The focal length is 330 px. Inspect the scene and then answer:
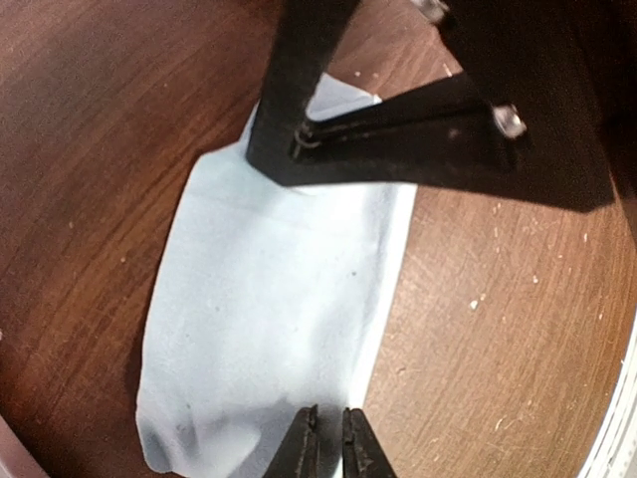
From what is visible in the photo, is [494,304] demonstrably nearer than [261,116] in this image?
No

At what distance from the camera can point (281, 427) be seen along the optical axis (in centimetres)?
9.2

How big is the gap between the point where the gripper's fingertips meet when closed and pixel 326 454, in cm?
1.4

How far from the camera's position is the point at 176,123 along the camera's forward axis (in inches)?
3.54

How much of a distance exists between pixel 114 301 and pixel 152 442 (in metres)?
0.043

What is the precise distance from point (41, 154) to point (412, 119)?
0.350 feet

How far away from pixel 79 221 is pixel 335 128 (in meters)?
0.077

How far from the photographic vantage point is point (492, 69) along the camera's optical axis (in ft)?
0.111

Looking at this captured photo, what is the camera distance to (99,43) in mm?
81

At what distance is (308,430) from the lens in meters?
0.077

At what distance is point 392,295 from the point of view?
0.340ft

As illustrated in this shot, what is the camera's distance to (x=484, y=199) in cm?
12.9

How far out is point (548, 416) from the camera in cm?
14.0

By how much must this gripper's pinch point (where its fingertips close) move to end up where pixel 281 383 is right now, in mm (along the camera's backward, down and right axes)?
(0, -13, -15)

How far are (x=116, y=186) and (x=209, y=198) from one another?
0.094ft

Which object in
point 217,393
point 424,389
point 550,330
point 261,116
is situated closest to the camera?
point 261,116

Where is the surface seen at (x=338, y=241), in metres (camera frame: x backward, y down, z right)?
(-0.103, -0.002, 0.004)

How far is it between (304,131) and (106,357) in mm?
83

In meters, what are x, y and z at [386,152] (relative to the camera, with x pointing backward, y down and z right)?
(-0.068, -0.020, 0.012)

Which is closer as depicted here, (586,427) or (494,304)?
(494,304)

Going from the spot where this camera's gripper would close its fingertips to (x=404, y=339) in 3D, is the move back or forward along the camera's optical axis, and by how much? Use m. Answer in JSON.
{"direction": "forward", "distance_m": 0.017}

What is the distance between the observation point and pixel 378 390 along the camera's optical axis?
10.6cm

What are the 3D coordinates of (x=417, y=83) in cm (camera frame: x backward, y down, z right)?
(-12.3, -6.8, 3.7)

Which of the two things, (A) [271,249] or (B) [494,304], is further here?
(B) [494,304]

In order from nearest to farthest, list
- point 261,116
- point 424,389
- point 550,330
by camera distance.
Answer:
point 261,116 < point 424,389 < point 550,330

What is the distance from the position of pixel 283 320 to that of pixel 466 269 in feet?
0.240

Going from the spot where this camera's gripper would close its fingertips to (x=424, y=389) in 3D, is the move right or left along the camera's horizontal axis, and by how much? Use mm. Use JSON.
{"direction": "right", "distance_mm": 35}
